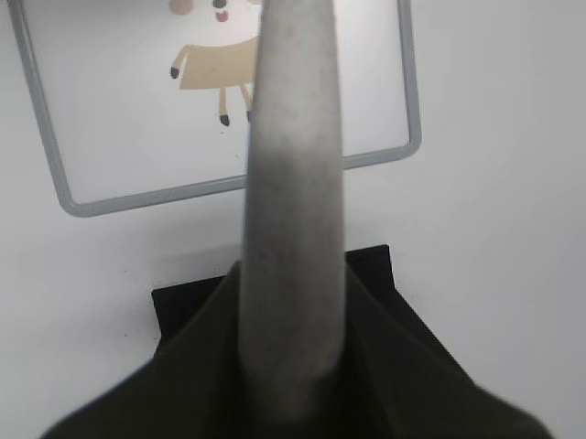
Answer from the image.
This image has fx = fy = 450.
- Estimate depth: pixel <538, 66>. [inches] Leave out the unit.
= 10.9
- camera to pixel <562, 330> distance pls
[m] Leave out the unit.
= 0.317
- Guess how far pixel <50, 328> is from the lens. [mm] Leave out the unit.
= 291
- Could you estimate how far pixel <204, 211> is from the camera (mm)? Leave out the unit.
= 283
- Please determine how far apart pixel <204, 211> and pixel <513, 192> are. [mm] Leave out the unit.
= 199
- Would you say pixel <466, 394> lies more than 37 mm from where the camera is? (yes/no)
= yes
